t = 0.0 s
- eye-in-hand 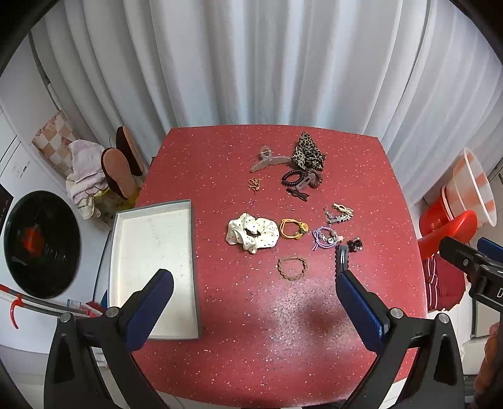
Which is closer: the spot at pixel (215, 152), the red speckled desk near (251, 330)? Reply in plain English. In this photo, of the spot at pixel (215, 152) and the red speckled desk near (251, 330), the one closer to the camera is the red speckled desk near (251, 330).
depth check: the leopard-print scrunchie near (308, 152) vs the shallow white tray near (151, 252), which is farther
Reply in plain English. Depth comparison of the leopard-print scrunchie near (308, 152) and the shallow white tray near (151, 252): the farther is the leopard-print scrunchie.
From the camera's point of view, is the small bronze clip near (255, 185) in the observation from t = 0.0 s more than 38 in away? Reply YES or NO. NO.
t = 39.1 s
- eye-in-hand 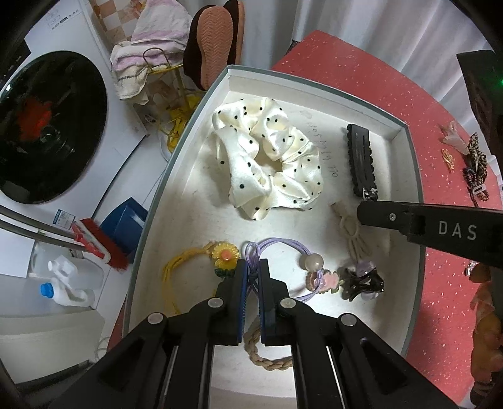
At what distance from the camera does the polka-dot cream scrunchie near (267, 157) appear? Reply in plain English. Looking through the camera, the polka-dot cream scrunchie near (267, 157) is about 5.5 in away.
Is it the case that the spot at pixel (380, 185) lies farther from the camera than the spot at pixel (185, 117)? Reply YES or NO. NO.
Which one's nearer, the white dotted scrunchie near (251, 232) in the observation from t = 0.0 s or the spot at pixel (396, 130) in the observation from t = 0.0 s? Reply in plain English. Between the white dotted scrunchie near (251, 232) in the observation from t = 0.0 s and the spot at pixel (396, 130) in the observation from t = 0.0 s, the one more in the foreground is the white dotted scrunchie near (251, 232) in the observation from t = 0.0 s.
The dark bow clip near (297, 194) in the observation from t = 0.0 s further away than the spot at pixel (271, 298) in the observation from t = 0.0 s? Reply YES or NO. YES.
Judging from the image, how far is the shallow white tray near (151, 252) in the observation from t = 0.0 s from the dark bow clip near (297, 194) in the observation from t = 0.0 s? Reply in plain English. The actual distance between the shallow white tray near (151, 252) in the observation from t = 0.0 s and the dark bow clip near (297, 194) in the observation from t = 0.0 s is close to 14.4 in.
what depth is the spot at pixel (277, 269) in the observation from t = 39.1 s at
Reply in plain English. The scene depth at the spot at pixel (277, 269) in the observation from t = 39.1 s is 5.4 in.
